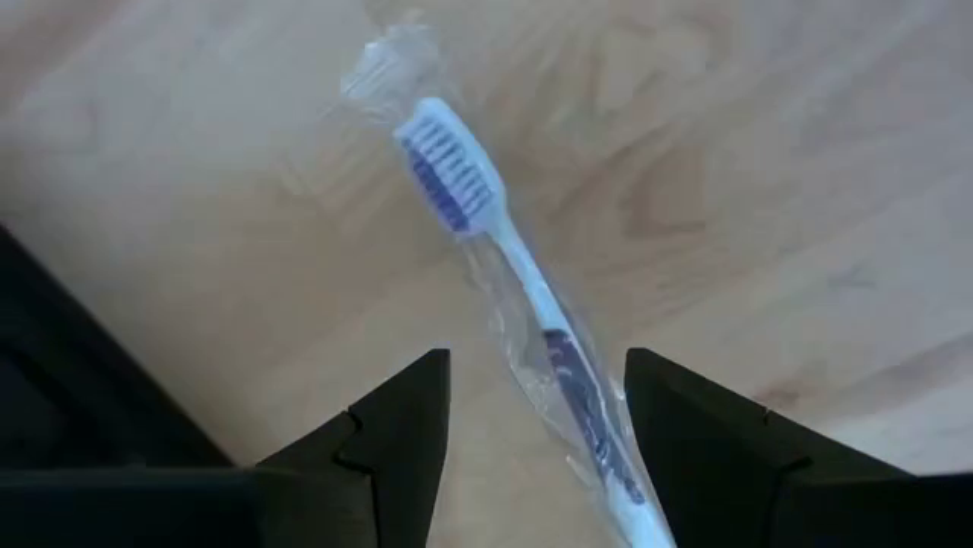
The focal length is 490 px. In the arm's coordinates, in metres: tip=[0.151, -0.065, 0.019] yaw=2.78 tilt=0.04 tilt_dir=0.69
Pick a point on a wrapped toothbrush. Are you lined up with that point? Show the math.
Wrapped toothbrush: pixel (510, 282)
Going straight down, the gripper lands at: (529, 306)
Offset right in the image ≈ -0.006 m
Offset up in the image ≈ 0.006 m
Image right, in the arm's axes = (cos(yaw), sin(yaw)) = (cos(2.78), sin(2.78)) = (-0.935, 0.354)
Image up, in the arm's axes = (-sin(yaw), cos(yaw)) = (-0.354, -0.935)
Move = offset right · image right + offset up · image up = -0.006 · (-0.935, 0.354) + 0.006 · (-0.354, -0.935) = (0.003, -0.008) m
Goal = tip + move = (0.151, -0.065) + (0.003, -0.008) = (0.154, -0.073) m
Length of the move = √(0.003² + (-0.008)²) = 0.009 m
Lined up (within 0.02 m)? 0.009 < 0.02, so yes
